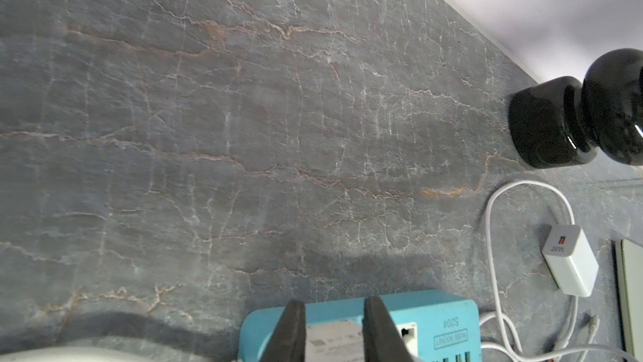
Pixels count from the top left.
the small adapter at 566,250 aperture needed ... 4.9 centimeters.
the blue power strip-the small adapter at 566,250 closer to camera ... The blue power strip.
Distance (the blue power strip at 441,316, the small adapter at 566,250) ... 21.6 centimeters.
